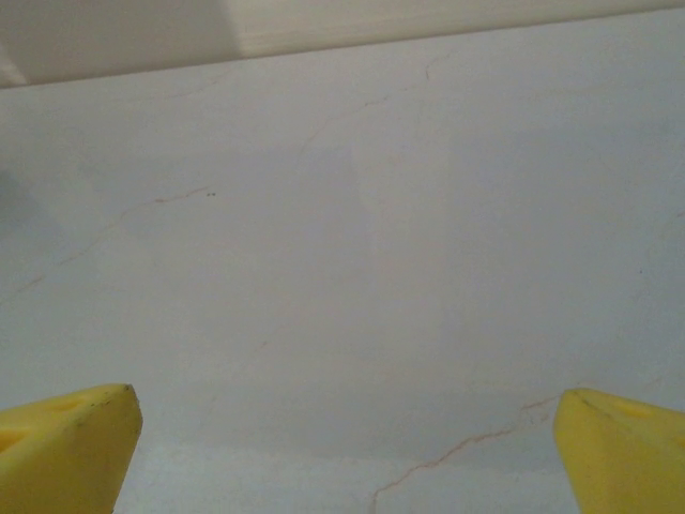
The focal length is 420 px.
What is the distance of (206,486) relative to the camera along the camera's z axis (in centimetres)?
18.0

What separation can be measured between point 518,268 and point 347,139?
0.17m

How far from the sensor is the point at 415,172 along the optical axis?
0.29m

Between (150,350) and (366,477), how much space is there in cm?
13.5

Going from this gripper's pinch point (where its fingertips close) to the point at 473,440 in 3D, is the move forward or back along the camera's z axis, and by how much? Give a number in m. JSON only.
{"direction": "forward", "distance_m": 0.081}

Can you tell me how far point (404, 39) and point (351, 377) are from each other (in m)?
0.37

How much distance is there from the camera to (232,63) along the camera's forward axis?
458 mm

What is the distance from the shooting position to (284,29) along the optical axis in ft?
1.45

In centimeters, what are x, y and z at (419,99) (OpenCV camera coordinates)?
(6.6, -13.3, 35.3)

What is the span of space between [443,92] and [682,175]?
0.18 meters

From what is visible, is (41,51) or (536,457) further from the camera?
(41,51)

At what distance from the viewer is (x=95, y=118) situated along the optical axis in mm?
426

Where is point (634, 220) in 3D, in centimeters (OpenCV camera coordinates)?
(16.7, -2.1, 23.6)

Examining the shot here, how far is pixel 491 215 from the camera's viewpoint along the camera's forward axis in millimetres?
255

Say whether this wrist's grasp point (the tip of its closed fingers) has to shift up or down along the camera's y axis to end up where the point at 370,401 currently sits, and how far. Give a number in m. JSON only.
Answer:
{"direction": "down", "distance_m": 0.032}

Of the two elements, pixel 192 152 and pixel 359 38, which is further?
pixel 359 38

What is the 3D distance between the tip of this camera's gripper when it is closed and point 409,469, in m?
0.10

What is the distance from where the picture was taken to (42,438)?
0.220 ft

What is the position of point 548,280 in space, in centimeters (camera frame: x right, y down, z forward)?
(11.0, 1.2, 22.0)

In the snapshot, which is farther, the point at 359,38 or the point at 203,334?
the point at 359,38

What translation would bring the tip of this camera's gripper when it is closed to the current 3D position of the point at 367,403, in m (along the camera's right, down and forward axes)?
(0.011, 0.033, 0.099)

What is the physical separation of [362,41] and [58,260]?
0.35 metres

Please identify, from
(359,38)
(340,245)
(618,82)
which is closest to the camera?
(340,245)

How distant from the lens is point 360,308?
0.744 ft

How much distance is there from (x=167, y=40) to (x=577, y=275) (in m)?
0.47

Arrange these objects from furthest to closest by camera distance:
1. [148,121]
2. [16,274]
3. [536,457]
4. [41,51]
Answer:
[41,51] > [148,121] > [16,274] > [536,457]

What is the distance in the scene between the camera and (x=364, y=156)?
0.31 metres
